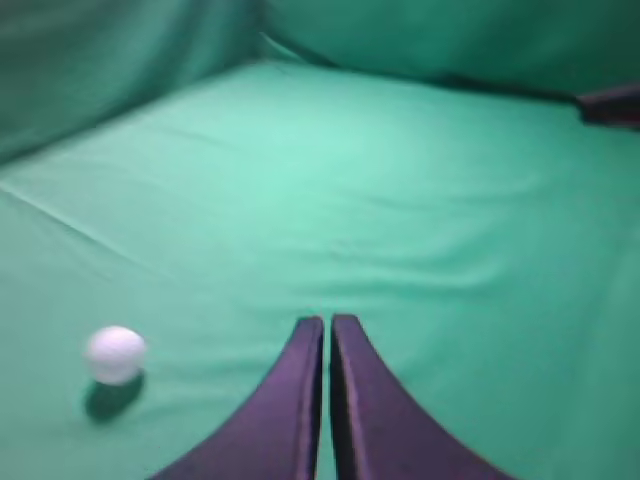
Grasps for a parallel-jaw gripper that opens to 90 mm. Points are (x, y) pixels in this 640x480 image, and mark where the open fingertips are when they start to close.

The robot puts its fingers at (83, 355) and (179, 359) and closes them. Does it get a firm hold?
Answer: Yes

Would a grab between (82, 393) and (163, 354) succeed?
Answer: Yes

